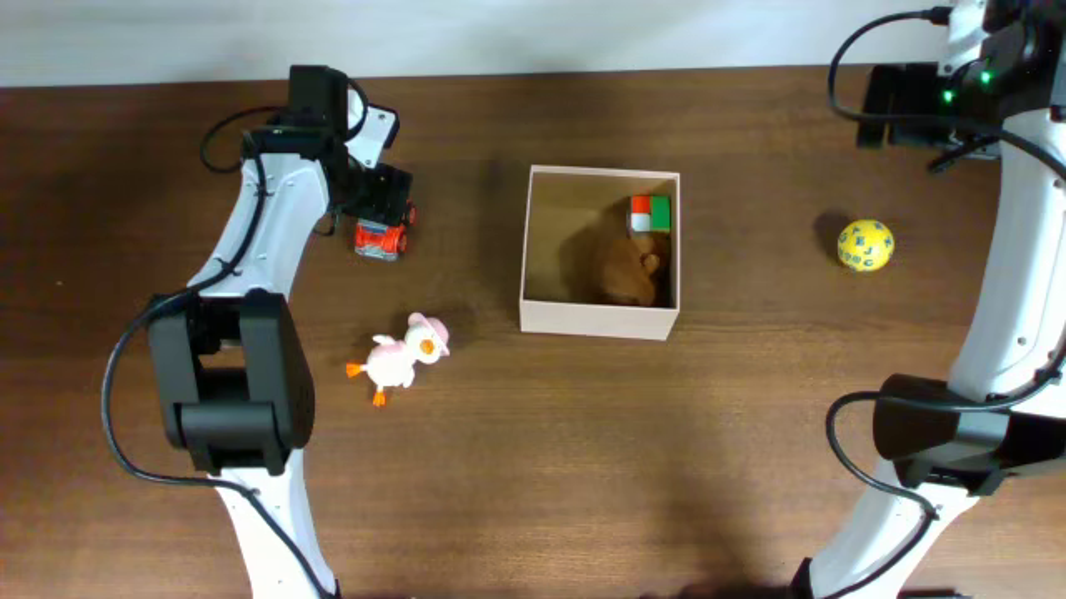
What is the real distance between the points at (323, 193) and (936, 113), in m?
0.511
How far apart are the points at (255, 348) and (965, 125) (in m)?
0.540
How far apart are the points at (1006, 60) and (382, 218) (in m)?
0.607
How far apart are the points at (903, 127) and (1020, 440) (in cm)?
25.9
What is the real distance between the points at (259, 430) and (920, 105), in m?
0.572
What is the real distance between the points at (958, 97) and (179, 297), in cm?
58.1
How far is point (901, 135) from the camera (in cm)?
61.8
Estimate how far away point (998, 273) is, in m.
0.476
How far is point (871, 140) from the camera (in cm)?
64.6
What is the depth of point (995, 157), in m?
0.616
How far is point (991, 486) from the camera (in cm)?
53.4
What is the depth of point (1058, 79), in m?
0.434
